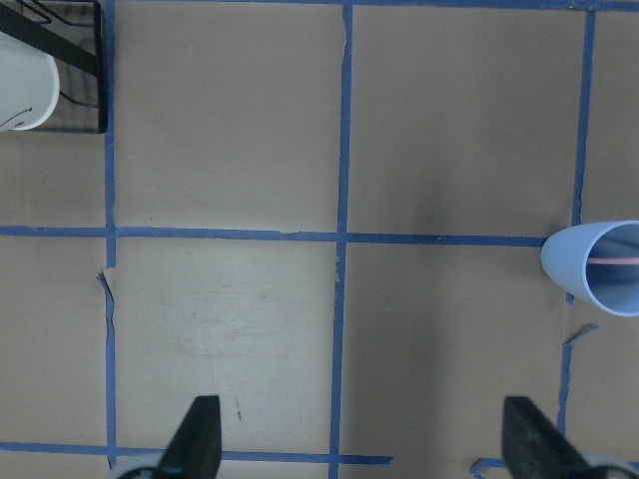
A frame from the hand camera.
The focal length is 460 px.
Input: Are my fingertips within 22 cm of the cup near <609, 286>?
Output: No.
